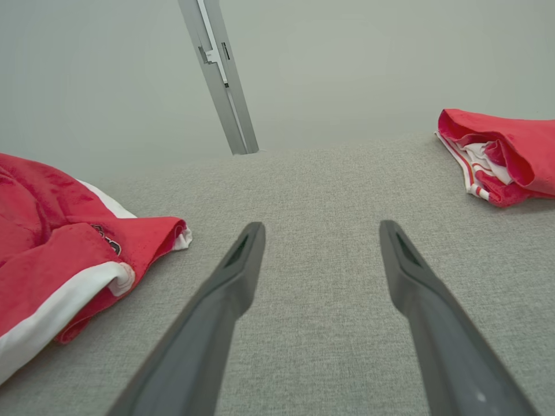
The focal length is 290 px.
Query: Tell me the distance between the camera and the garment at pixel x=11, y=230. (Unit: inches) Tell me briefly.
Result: Approximately 10.0 inches.
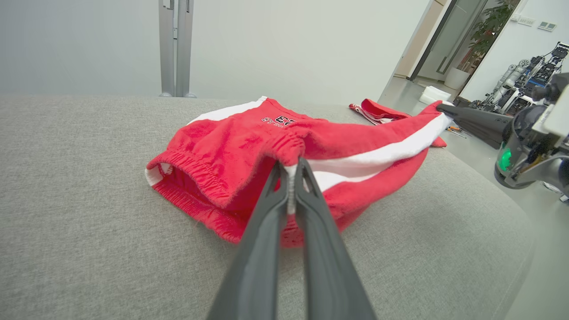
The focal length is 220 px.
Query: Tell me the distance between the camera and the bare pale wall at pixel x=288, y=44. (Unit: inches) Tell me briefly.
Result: Approximately 28.6 inches.
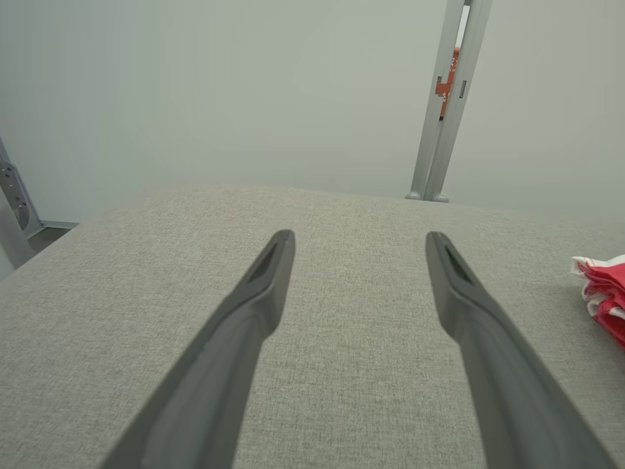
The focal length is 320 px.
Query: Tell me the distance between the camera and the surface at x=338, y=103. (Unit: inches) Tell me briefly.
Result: Approximately 25.7 inches.
